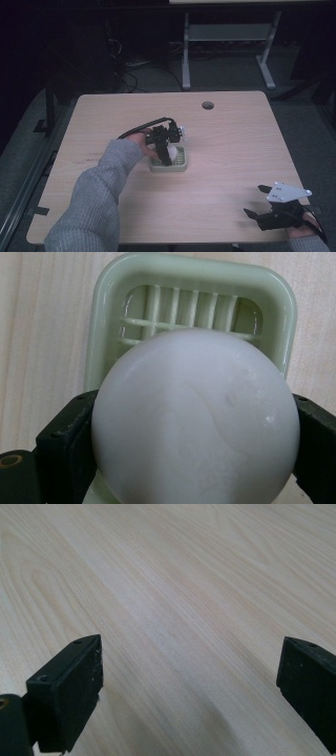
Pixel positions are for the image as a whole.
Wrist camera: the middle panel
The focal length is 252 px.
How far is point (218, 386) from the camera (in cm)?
6.7
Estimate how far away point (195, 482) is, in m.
0.069
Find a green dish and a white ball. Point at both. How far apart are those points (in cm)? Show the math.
Green dish: at (106, 326), depth ~ 10.4 cm
White ball: at (193, 430), depth ~ 6.8 cm
Offset in the image plane ~ 4.9 cm
Depth offset = 10.4 - 6.8 = 3.6 cm
Distance = sqrt(offset in the image plane**2 + depth offset**2) = sqrt(4.9**2 + 3.6**2) = 6.1 cm
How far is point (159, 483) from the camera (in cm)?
7.0
